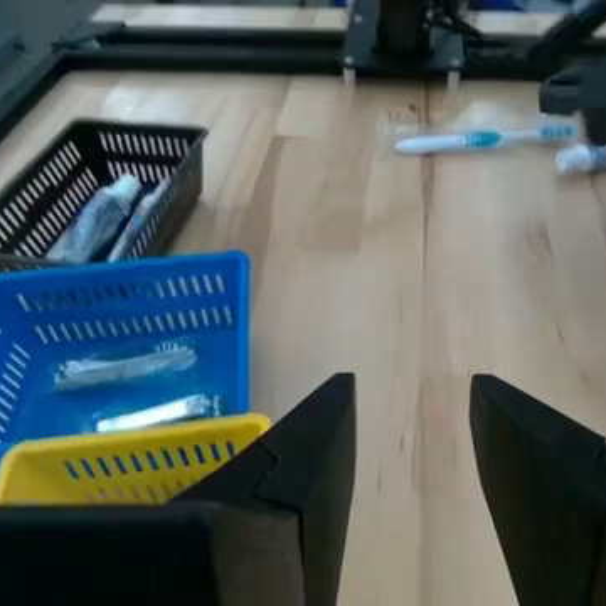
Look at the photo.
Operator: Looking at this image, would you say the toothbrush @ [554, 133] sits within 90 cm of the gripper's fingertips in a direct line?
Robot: yes
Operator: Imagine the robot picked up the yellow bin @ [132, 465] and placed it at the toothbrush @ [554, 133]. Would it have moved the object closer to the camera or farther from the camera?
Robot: farther
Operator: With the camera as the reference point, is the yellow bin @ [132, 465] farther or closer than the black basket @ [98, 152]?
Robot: closer
